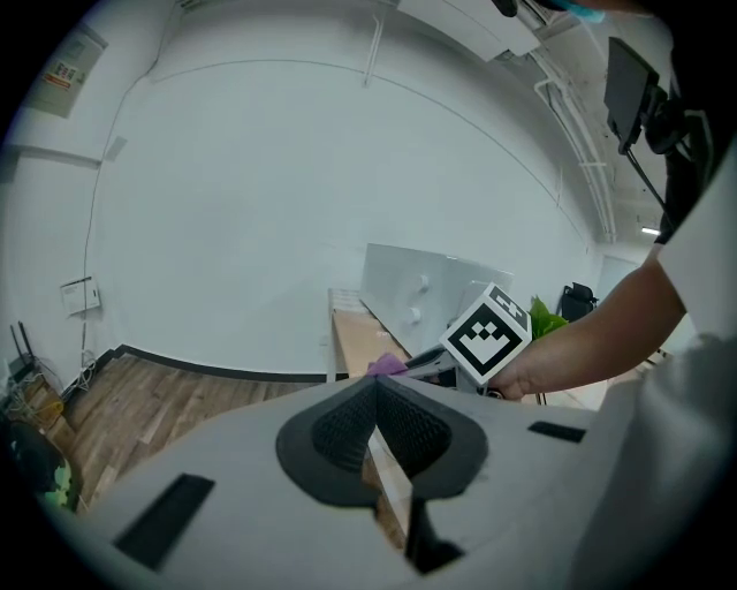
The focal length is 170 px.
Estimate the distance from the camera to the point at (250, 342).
37.9 inches.
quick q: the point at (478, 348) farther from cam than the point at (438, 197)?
No.
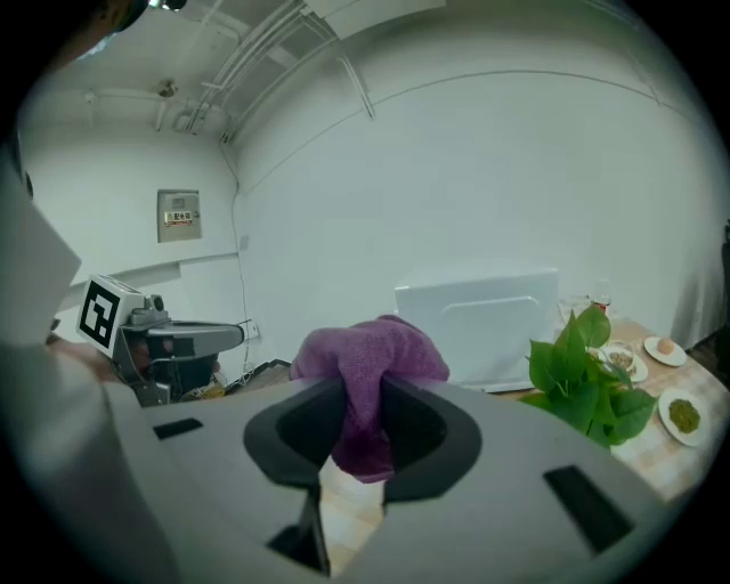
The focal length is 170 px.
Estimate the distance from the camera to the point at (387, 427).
3.5 inches.
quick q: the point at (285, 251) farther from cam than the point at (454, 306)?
Yes.
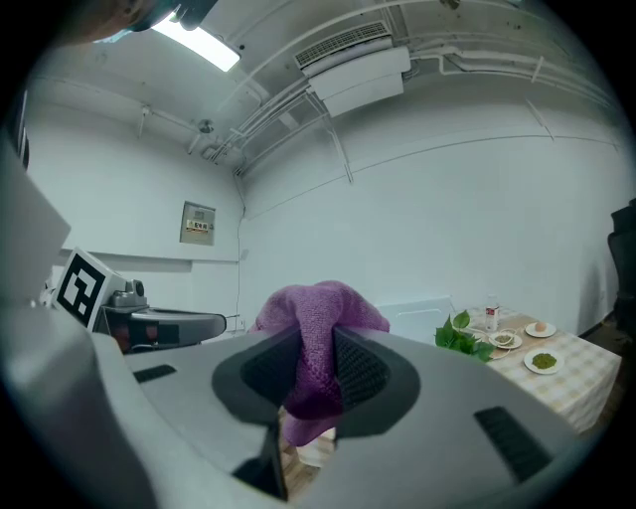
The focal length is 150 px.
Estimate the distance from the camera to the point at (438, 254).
39.0 inches.
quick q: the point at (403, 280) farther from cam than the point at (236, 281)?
No.
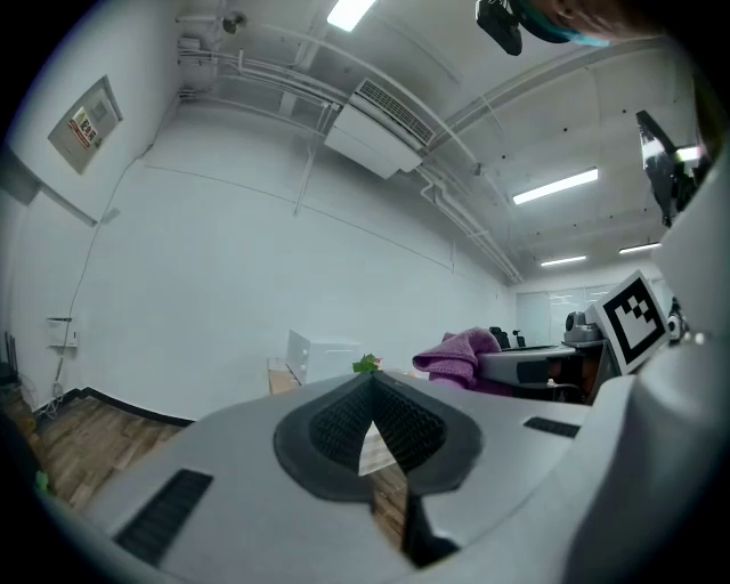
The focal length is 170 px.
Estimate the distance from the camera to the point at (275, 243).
54.1 inches.
